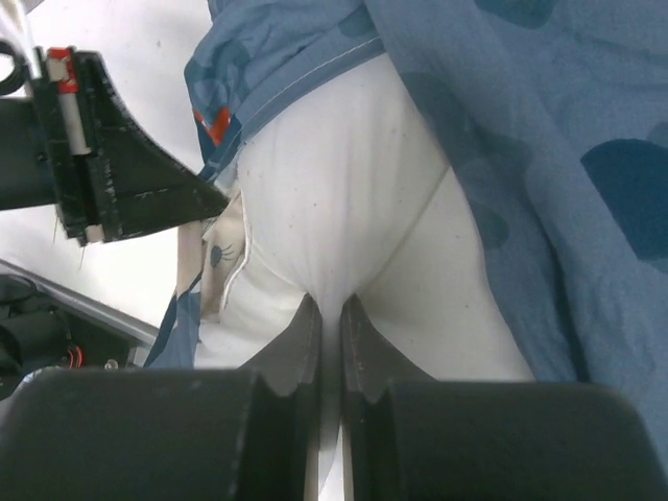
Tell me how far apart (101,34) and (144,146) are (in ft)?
0.855

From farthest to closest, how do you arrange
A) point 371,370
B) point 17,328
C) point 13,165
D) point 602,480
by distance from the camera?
point 17,328, point 13,165, point 371,370, point 602,480

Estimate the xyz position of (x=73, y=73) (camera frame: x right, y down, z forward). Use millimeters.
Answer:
(-131, -90, 196)

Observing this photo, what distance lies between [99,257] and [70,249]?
0.038 meters

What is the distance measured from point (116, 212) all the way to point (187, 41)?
24.3 centimetres

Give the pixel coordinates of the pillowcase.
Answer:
[543, 136]

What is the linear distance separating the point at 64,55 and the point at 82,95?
0.73 inches

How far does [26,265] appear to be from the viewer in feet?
1.496

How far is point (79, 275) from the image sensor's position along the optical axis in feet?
1.445

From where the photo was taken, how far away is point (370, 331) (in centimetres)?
10.3

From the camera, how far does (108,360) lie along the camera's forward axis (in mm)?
431

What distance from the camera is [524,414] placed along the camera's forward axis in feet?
0.099

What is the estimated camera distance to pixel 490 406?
0.031 m

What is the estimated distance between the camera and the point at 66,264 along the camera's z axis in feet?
1.452

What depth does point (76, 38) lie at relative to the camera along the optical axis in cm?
40.2

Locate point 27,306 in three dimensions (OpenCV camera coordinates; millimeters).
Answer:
(-337, 57, 431)

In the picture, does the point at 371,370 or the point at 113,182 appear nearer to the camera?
the point at 371,370

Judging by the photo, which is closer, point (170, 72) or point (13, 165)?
point (13, 165)
